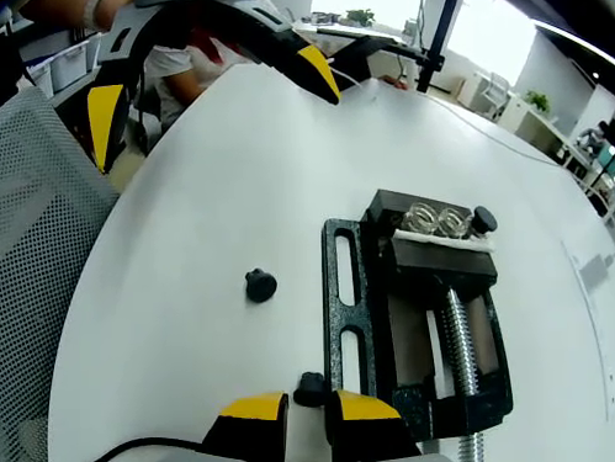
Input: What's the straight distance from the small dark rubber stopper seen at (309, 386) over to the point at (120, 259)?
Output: 15.5 cm
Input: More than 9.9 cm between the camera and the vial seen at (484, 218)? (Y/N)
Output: Y
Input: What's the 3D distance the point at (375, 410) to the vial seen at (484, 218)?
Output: 12.6 cm
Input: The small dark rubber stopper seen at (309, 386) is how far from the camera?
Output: 11.2 cm
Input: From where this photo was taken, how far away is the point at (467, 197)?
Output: 26.0 cm
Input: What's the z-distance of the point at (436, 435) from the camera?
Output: 8.7 cm
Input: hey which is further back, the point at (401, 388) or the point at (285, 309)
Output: the point at (285, 309)
